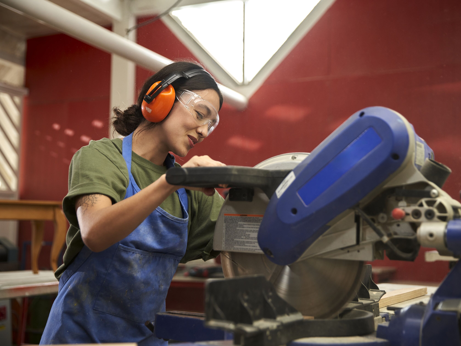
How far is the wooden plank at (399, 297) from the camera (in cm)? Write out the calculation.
Edge pixels: (379, 301), (426, 287)
True span ~ 19.6 cm
Span in pixels = sqrt((426 - 379)**2 + (301 - 287)**2) = 49 px
Focal length ~ 430 px
Depth = focal length * true span / span in pixels = 430 * 19.6 / 49 = 172.0 cm
